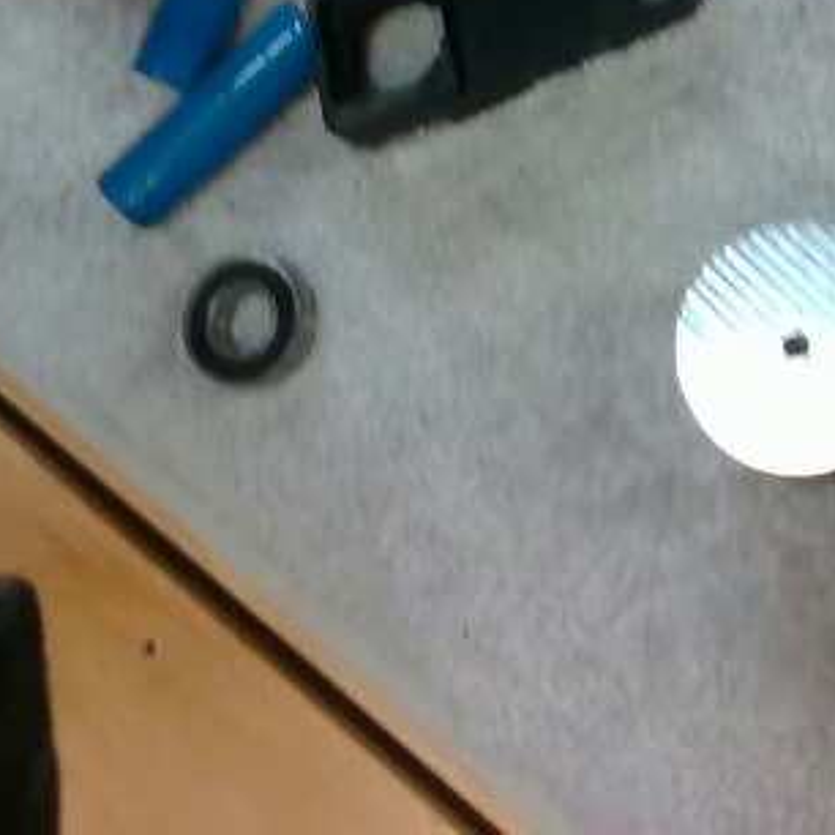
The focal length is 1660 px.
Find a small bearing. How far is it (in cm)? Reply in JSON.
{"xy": [252, 309], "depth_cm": 39.9}
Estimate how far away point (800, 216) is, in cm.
36.6
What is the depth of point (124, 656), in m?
0.392
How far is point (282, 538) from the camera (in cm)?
38.6
